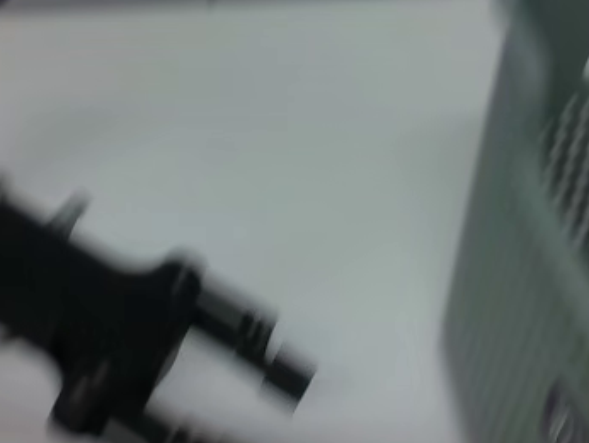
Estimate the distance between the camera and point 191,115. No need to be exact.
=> about 64 centimetres
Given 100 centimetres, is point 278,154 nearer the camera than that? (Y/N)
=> Y
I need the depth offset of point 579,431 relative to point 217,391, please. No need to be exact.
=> about -13 centimetres
